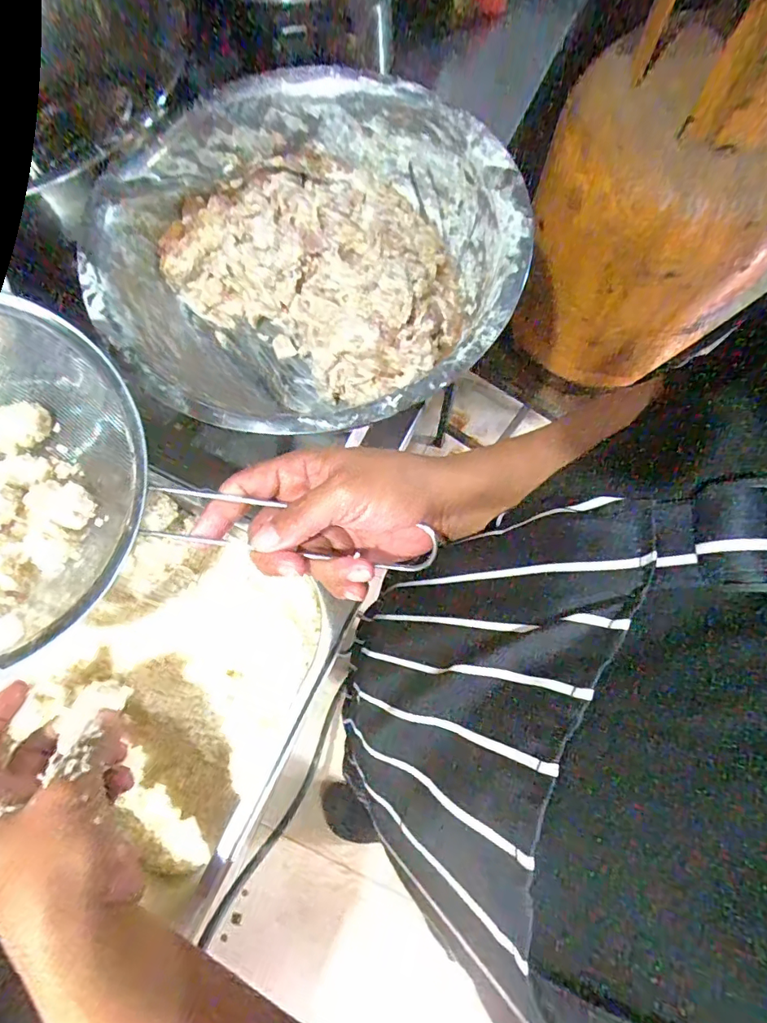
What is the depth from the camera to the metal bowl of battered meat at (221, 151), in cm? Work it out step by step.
Edge pixels: (76, 251), (532, 251)
Actual size parallel to the image plane ≈ 40.5 cm
Size in the image = 532 − 76 = 456 px
Focal length ≈ 490 px
Depth = focal length × actual size ÷ size in the image = 490 × 40.5 ÷ 456 = 43.5 cm
